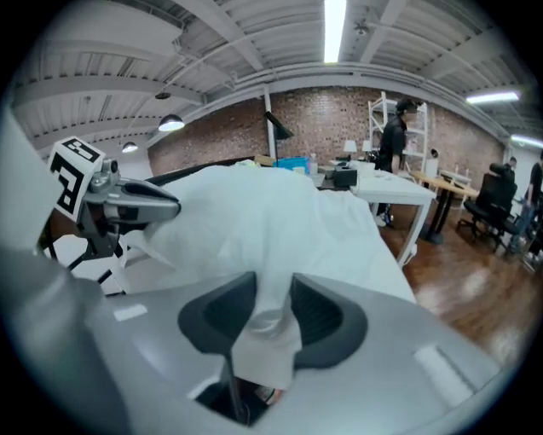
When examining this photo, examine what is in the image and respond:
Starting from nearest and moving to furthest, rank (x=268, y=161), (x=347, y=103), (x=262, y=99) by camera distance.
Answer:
(x=268, y=161) < (x=347, y=103) < (x=262, y=99)

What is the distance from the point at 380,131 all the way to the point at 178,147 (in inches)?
224.63

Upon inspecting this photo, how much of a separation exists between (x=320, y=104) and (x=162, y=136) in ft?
17.421

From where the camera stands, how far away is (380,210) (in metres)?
1.616

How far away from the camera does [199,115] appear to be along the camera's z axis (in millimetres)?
2753

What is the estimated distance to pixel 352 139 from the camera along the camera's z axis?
214.1cm

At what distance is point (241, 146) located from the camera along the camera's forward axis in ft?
9.587

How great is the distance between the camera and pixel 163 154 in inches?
149.93

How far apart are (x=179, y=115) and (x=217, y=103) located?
1.686 meters

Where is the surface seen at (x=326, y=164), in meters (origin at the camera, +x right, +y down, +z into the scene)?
(1.195, -1.159, 2.550)

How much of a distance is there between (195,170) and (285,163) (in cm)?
82.9

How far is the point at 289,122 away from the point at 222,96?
1984 mm

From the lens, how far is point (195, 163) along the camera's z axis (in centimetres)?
354.8

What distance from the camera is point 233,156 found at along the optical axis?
311.9 centimetres

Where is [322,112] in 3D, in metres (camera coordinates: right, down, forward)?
(1.058, -2.163, 2.072)

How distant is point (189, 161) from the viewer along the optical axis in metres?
3.591

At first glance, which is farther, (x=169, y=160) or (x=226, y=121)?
(x=169, y=160)

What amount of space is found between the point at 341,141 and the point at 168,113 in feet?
16.819

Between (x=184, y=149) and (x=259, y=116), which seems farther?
(x=184, y=149)

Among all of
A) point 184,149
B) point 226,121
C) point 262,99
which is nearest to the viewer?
point 262,99

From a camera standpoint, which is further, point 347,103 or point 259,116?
point 259,116

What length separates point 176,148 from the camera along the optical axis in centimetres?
352.1

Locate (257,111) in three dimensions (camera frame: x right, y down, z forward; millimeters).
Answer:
(-341, -2446, 2427)
